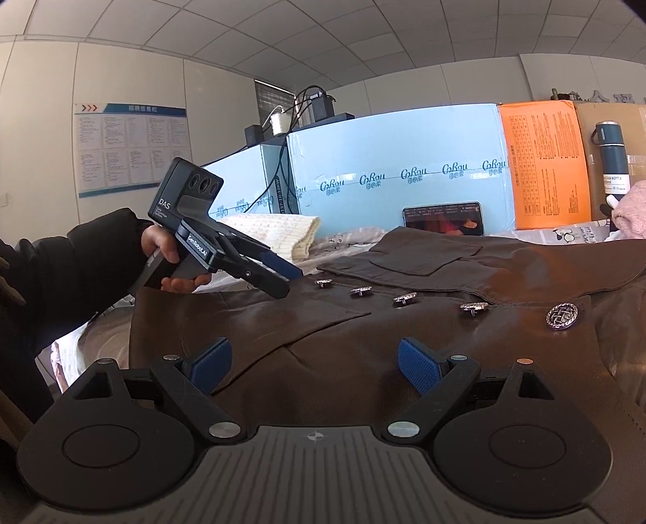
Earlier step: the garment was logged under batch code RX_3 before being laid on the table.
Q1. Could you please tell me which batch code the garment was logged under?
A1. The garment was logged under batch code RX_3.

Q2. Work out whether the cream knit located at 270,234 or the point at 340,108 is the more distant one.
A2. I'd go with the point at 340,108.

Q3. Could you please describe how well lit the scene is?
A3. Bright and clearly lit

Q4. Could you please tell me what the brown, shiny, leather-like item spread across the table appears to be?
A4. A garment, possibly a jacket

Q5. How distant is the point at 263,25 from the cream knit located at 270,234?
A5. Approximately 2.75m.

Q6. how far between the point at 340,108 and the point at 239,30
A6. I'd say 2.26m.

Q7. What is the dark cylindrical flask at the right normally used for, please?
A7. Holding drinks

